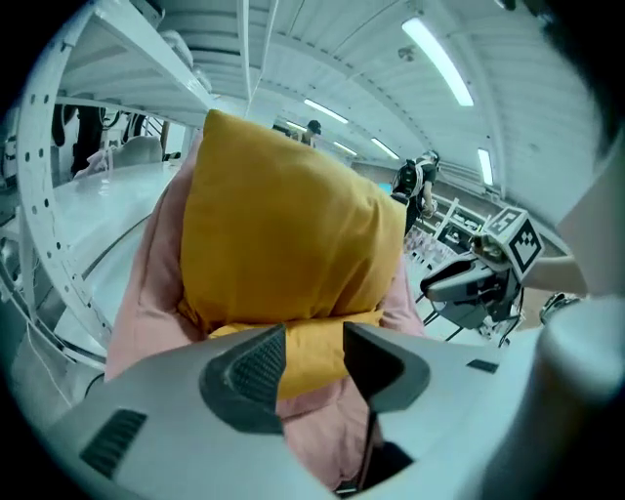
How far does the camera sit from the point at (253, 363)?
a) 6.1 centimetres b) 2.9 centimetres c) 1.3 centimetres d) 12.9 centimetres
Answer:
a
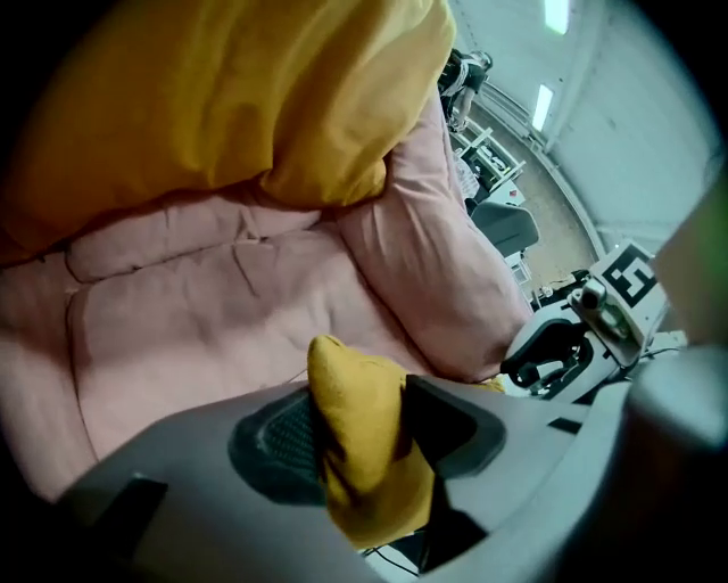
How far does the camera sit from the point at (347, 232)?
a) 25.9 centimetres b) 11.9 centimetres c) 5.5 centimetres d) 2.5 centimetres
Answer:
a
